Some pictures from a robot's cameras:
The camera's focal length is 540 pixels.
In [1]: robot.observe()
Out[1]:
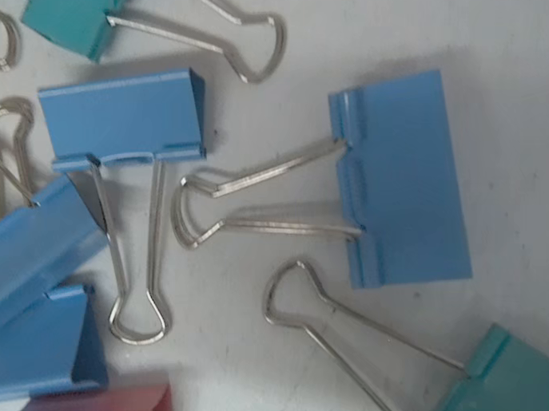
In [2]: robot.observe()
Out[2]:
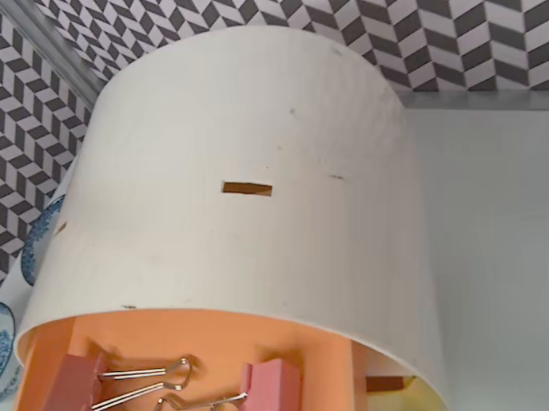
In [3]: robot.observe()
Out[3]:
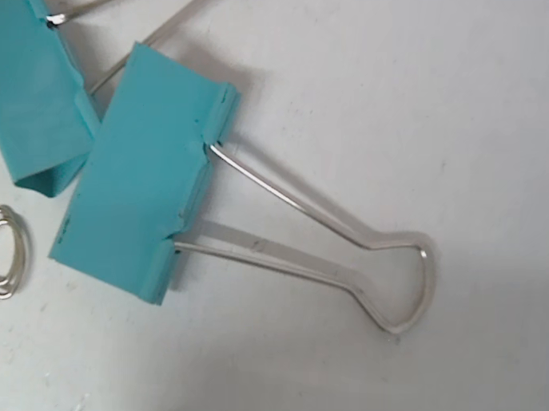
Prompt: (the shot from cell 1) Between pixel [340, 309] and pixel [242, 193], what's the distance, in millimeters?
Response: 40 millimetres

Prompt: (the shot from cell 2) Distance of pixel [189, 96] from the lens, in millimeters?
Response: 265 millimetres

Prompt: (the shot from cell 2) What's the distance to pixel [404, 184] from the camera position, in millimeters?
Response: 295 millimetres

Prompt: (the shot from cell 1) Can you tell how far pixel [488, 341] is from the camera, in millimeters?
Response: 150 millimetres

